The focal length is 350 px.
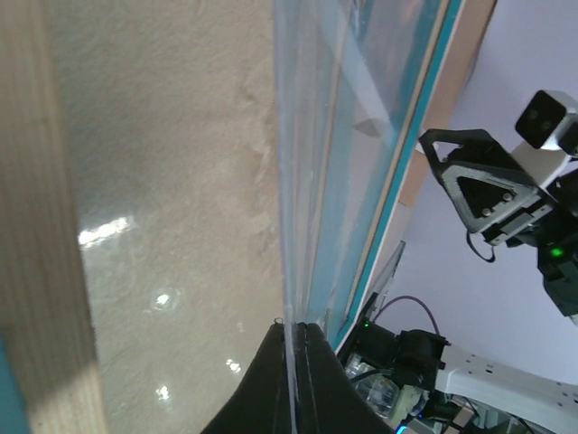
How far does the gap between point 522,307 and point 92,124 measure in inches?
36.31

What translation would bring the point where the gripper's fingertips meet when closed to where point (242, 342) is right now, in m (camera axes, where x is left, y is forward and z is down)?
(0.028, 0.098, 0.034)

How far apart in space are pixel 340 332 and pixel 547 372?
693 millimetres

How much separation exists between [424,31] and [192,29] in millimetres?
240

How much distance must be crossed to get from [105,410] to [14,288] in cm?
6.3

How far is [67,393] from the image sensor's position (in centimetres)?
9.4

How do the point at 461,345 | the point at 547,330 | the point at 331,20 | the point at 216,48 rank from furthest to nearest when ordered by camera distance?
1. the point at 461,345
2. the point at 547,330
3. the point at 331,20
4. the point at 216,48

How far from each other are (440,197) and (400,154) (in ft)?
1.671

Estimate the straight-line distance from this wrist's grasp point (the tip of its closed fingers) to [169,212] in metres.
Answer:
0.052

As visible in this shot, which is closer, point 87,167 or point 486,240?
point 87,167

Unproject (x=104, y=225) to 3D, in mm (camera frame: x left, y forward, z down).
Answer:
(46, 86, 2)

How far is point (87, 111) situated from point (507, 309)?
92.8 cm

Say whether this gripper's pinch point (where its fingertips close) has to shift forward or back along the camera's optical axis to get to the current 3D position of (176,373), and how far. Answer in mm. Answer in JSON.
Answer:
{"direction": "forward", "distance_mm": 48}

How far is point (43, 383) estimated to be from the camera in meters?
0.086

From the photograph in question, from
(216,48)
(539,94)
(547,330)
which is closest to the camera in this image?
(216,48)

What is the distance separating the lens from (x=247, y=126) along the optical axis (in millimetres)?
122

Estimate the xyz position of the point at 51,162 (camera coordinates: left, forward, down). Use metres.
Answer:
(0.047, 0.069, -0.011)

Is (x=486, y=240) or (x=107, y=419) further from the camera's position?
(x=486, y=240)

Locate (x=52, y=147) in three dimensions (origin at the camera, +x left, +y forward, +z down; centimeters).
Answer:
(4.6, 6.8, -1.4)

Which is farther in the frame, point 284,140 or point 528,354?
point 528,354

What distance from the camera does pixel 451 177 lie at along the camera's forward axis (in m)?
0.298

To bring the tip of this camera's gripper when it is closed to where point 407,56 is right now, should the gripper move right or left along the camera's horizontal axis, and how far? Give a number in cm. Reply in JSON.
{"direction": "right", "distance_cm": 8.5}

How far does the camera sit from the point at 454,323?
0.873m

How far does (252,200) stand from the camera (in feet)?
0.471

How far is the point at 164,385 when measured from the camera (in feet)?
0.456

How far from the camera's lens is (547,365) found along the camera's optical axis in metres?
0.782

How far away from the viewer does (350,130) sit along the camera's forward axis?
8.45 inches
